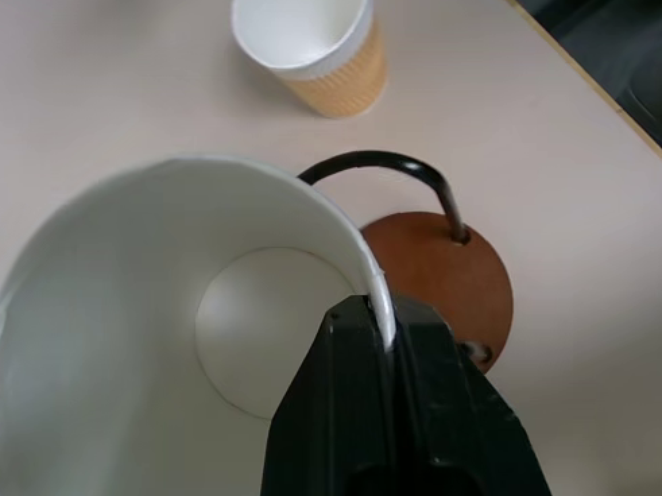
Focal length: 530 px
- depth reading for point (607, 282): 286 millimetres.
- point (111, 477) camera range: 105 millimetres.
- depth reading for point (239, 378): 154 millimetres.
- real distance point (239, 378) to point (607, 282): 220 millimetres.
